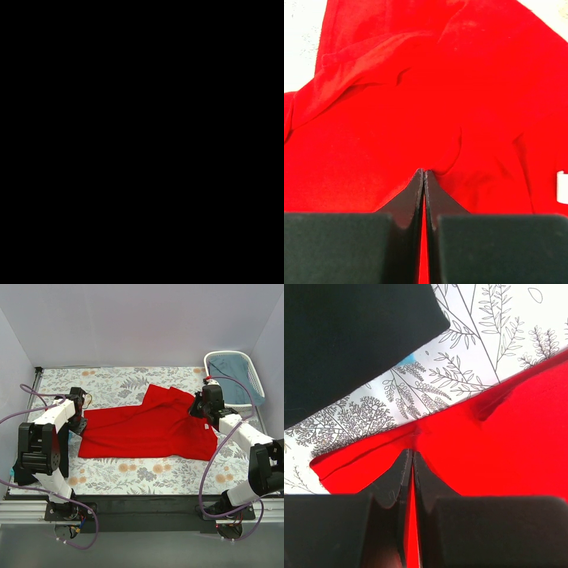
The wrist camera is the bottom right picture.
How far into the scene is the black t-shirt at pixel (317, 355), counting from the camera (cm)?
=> 9.8 cm.
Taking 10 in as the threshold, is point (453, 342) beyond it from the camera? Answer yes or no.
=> No.
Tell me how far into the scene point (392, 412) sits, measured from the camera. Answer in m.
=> 0.172 m.
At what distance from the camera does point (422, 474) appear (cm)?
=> 10.1 cm.
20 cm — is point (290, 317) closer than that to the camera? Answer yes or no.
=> Yes.
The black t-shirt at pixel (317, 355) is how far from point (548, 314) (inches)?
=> 5.2 in.
